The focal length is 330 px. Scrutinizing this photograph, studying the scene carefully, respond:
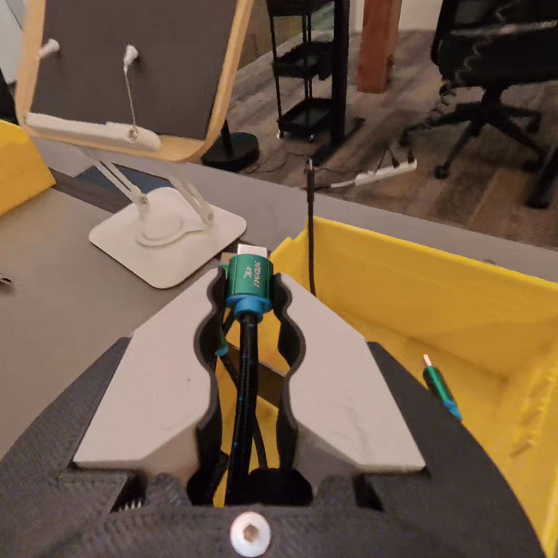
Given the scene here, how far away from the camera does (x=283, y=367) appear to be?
12.32 inches

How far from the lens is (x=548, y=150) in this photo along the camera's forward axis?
1.63 meters

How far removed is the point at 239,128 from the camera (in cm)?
245.9

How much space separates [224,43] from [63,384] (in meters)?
0.36

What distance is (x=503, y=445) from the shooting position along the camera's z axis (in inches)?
8.95

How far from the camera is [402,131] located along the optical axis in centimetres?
211.7

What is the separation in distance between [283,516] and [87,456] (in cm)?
3.9

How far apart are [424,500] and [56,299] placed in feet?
1.62

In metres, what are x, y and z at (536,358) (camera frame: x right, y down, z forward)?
(0.189, 0.061, 0.261)

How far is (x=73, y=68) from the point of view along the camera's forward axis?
0.37 meters

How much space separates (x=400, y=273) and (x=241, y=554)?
27.3 cm

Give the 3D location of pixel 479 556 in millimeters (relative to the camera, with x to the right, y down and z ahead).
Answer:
(30, 43, 50)

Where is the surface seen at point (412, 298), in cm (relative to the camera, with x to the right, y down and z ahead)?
(11.4, 1.9, 30.2)

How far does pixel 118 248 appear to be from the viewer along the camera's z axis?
0.48 metres

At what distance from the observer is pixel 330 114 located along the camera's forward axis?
6.499ft

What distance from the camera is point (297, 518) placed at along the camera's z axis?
1.93 inches
